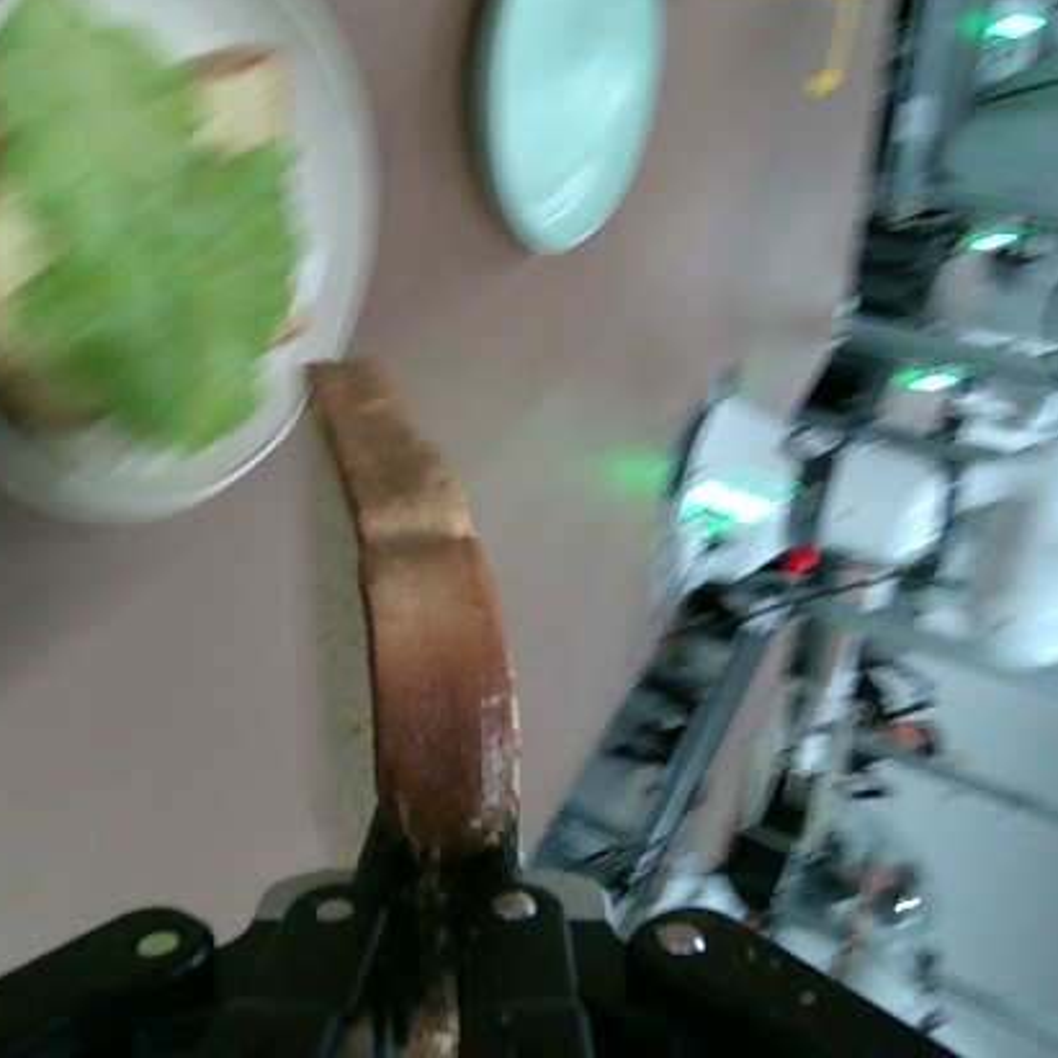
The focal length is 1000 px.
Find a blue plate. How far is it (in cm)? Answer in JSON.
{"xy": [567, 60], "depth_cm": 60.5}
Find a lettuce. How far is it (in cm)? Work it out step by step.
Pixel: (155, 310)
Edges: (19, 318), (200, 123)
Size in the image = √((200 - 19)² + (318 - 123)²) = 266 px
True size ≈ 8.8 cm
Depth = focal length × true size / size in the image = 1000 × 8.8 / 266 = 33.1 cm
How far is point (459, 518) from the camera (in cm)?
13.6
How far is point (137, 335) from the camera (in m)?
0.33
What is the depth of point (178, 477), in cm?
39.1
